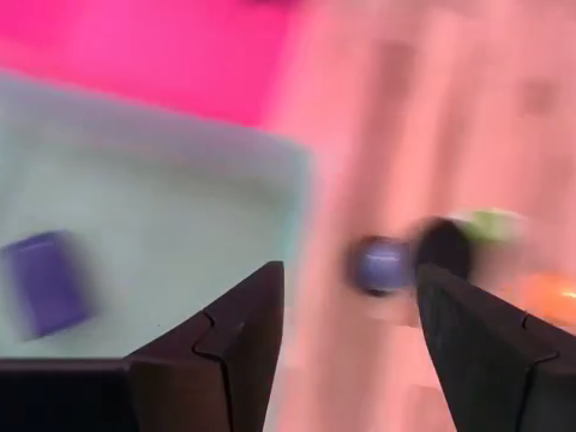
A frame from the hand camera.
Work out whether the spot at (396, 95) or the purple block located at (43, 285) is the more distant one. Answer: spot at (396, 95)
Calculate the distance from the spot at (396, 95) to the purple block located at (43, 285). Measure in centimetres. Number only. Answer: 30.0
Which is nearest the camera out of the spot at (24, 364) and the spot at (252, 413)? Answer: spot at (24, 364)
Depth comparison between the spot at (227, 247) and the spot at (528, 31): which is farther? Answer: spot at (528, 31)
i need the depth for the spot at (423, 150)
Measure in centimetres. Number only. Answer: 32.4
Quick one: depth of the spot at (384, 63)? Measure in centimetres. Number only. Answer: 33.6
